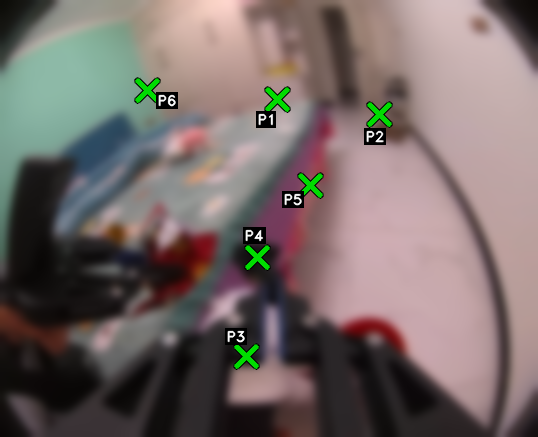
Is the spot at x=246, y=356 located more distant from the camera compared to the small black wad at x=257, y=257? Nope
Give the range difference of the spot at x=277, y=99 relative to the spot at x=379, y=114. Approximately -45.0 centimeters
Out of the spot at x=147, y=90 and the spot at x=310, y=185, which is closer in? The spot at x=310, y=185
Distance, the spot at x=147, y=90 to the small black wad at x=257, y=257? Approximately 323.5 centimeters
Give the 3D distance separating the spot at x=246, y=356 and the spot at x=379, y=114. Approximately 333.2 centimeters
